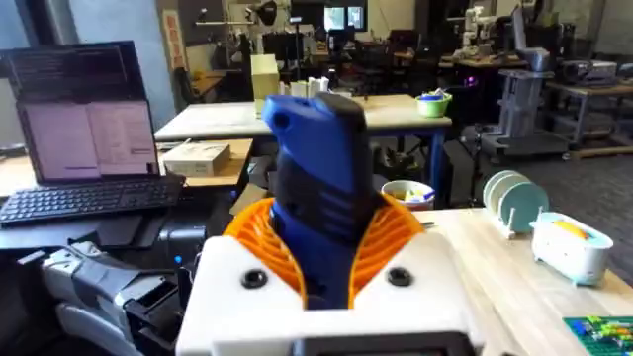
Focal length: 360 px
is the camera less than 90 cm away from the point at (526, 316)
yep
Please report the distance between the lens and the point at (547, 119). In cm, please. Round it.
370 cm, roughly.
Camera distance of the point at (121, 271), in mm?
The point at (121, 271) sits about 415 mm away.
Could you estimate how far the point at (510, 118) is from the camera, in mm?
3311 mm or so.
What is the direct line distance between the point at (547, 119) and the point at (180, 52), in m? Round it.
approx 3.57 m
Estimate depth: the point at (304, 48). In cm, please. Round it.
It's about 424 cm away.
